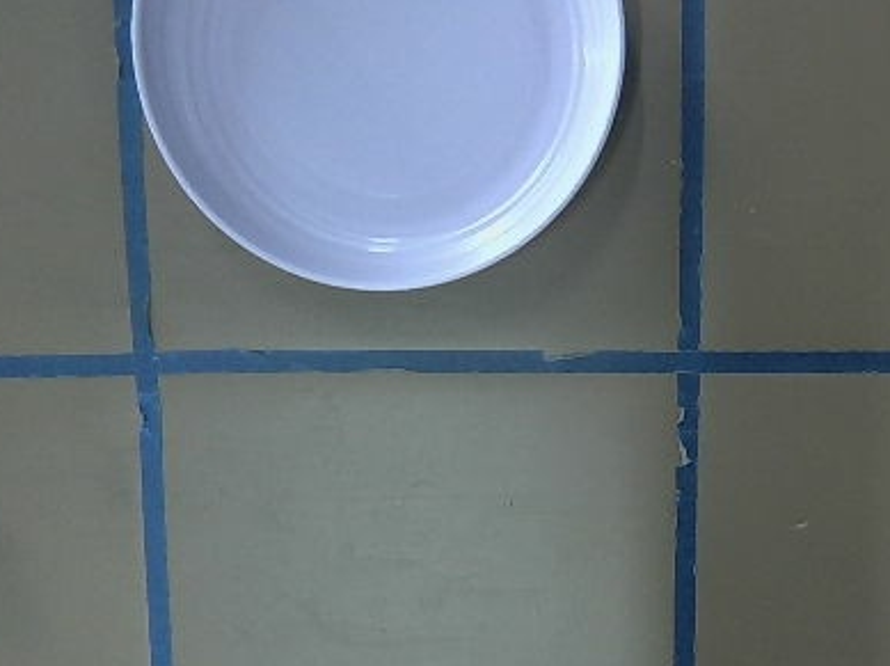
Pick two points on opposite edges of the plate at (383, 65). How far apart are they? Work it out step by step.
Actual size ~ 19.6 cm
Opposite edges: (138, 86), (618, 86)
Size in the image = 618 - 138 = 480 px
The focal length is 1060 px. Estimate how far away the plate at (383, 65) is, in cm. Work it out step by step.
Distance from the camera = focal length * actual size / size in the image = 1060 * 19.6 / 480 = 43.3 cm
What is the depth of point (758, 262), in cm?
46.4
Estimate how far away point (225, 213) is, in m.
0.44
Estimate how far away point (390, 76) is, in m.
0.45
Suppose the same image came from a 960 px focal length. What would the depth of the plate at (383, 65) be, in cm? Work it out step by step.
Distance from the camera = focal length * actual size / size in the image = 960 * 19.6 / 480 = 39.2 cm
